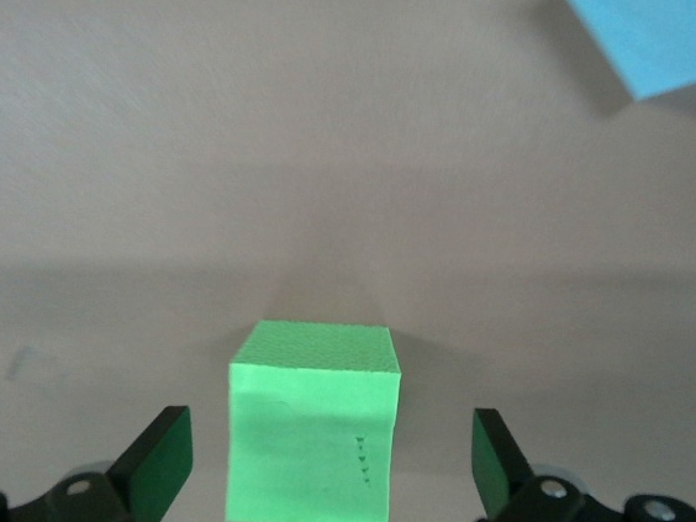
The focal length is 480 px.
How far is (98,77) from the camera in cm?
21.0

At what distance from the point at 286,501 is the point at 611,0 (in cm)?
22.7

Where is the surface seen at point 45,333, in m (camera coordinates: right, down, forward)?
(-0.142, 0.034, 0.228)

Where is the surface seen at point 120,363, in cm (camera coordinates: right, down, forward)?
(-10.8, 4.9, 22.9)

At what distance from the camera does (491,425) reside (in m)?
0.137

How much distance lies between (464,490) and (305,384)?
126 mm

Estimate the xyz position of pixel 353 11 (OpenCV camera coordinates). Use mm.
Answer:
(2, -108, 205)

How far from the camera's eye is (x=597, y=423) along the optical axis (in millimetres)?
232

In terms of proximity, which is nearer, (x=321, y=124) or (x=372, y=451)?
(x=372, y=451)

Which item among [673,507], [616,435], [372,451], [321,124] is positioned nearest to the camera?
[673,507]

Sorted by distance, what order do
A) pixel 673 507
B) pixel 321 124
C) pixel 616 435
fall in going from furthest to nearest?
pixel 616 435 → pixel 321 124 → pixel 673 507

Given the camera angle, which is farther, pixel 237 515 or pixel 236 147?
pixel 236 147

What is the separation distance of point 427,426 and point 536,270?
9.1 cm

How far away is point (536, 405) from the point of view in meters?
0.231

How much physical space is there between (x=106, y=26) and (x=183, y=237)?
0.096m

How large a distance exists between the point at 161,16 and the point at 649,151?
0.226m

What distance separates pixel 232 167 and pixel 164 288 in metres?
0.064

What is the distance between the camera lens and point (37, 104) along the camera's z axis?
0.212 m

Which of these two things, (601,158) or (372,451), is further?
(601,158)

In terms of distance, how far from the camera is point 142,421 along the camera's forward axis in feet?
0.766

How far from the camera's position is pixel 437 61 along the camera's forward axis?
20.7 cm

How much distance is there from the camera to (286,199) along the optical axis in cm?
21.7

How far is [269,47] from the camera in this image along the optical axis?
0.207 meters
